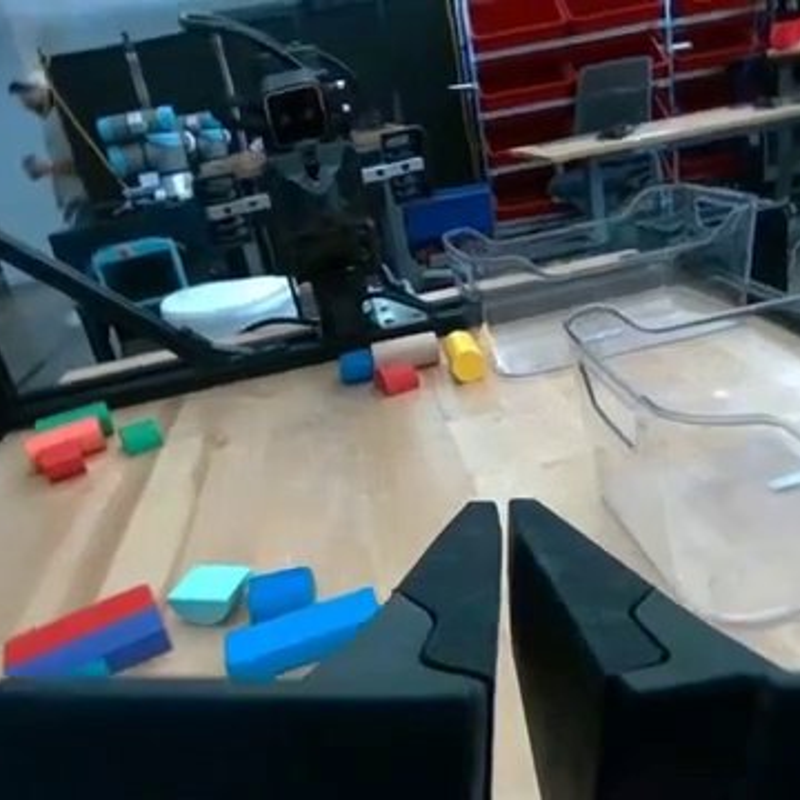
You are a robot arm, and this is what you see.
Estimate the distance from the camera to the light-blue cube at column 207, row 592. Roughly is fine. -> Around 15in.
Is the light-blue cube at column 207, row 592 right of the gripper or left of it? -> Left.
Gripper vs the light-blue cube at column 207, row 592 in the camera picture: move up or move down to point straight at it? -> Down.
